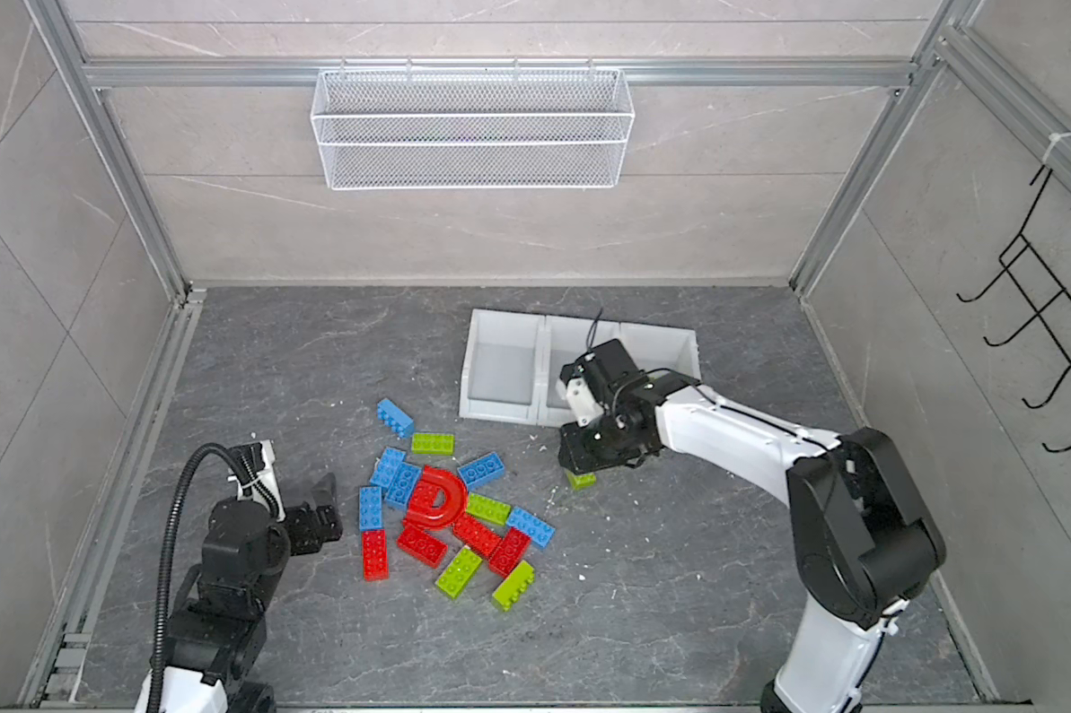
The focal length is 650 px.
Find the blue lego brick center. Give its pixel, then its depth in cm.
(484, 470), 96.5 cm
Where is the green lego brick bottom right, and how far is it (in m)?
(514, 585), 0.848 m
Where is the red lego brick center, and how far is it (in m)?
(477, 534), 0.902 m
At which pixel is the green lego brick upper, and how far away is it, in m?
(439, 445), 1.004 m
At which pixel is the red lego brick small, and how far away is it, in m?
(420, 543), 0.895 m
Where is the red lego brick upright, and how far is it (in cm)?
(376, 548), 88.9 cm
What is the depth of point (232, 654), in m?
0.578
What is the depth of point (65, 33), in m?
0.878
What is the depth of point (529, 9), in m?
0.876
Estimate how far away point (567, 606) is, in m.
0.860
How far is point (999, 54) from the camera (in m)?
0.827
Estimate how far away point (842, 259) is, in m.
1.186
